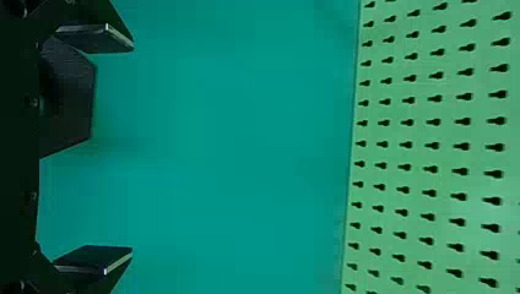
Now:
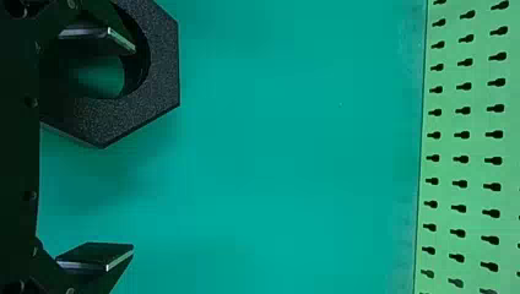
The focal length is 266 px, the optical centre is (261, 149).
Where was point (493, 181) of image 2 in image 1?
[404, 185]
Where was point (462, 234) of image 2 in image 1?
[380, 231]
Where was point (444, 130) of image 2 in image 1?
[369, 139]
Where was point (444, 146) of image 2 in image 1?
[368, 153]
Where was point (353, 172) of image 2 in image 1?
[287, 176]
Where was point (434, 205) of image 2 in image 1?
[359, 205]
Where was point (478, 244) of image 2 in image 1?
[391, 239]
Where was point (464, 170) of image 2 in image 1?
[383, 175]
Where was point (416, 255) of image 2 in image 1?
[344, 250]
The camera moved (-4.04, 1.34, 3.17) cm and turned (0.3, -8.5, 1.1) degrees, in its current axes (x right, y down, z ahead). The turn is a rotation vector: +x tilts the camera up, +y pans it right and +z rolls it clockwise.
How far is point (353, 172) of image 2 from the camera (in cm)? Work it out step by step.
Same point in image 1: (287, 176)
Lens distortion: small
Corrected for the turn = (287, 176) rotated by (-0.3, 8.5, -1.1) degrees = (328, 177)
Parallax in x = 328 − 353 = -25 px
Pixels from centre = 328 − 261 = 67 px
Depth = (focal length × move right − pixels from centre × move ahead) ÷ parallax = (266 × (-4.04) − 67 × 3.17) ÷ (-25) = (-1074.64 − 212.39) ÷ (-25) = -1287.03 ÷ (-25) = 51.5 cm
